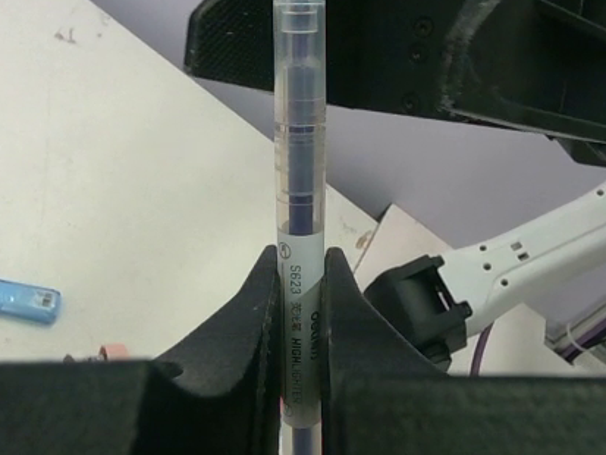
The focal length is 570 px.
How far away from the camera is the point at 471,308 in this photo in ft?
1.465

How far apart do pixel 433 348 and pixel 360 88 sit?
32.4 cm

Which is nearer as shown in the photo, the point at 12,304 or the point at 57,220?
the point at 12,304

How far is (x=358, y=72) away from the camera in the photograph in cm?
17.5

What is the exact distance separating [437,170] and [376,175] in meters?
0.085

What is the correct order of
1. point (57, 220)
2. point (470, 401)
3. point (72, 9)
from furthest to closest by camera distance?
point (72, 9)
point (57, 220)
point (470, 401)

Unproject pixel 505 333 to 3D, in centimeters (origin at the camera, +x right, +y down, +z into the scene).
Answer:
(25.7, 13.4, 72.0)

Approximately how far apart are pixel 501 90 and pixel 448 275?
0.373 meters

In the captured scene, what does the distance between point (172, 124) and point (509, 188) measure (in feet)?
1.400

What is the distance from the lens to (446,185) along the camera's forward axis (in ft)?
2.452

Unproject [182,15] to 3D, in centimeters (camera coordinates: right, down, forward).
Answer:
(-16.3, -28.7, 76.6)

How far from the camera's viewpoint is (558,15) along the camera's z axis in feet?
0.378

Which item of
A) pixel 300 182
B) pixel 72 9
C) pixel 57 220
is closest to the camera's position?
pixel 300 182

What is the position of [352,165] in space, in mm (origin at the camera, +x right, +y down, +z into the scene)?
(69, -86, 782)

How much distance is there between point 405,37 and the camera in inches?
6.49

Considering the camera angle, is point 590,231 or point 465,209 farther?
point 465,209

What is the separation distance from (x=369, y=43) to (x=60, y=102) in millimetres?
523

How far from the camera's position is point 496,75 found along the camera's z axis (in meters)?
0.099

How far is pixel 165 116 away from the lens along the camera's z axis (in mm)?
680

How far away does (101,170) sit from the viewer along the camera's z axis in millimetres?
577

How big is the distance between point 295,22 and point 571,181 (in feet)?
2.200

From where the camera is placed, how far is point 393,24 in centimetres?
16.6

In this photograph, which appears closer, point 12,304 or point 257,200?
point 12,304
